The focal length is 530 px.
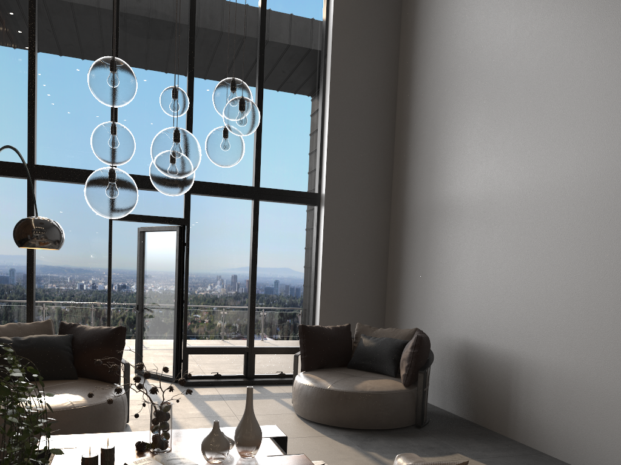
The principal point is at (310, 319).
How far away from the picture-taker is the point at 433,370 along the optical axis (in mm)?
6080

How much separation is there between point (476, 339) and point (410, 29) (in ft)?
13.6

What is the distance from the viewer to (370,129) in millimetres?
6977

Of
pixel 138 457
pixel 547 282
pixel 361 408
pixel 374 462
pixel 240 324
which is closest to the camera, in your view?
pixel 138 457

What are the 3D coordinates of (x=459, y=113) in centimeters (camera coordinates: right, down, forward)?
(160, -221, 570)

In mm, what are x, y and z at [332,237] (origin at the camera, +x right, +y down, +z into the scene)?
(289, -1061, 6933)

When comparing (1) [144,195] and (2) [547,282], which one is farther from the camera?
(1) [144,195]

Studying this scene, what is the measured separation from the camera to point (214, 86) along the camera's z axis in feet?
21.5

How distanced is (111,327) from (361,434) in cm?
241

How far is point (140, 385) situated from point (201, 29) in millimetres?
5228

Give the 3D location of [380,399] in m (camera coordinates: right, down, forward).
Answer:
(0.64, 0.74, 4.84)

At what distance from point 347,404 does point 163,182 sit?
2781 mm

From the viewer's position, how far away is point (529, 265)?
466 cm

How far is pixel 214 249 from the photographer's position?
6.72 meters

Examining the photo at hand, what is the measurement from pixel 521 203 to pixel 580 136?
0.75 m

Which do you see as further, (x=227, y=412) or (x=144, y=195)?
(x=144, y=195)

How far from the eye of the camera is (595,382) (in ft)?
13.0

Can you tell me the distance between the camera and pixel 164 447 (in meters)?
2.95

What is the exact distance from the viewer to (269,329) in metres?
7.04

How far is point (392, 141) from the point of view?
709cm

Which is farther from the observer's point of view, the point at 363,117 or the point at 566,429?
the point at 363,117

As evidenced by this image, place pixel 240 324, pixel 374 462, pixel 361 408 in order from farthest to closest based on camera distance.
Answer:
pixel 240 324 > pixel 361 408 > pixel 374 462

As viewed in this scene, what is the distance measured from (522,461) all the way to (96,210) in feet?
11.8
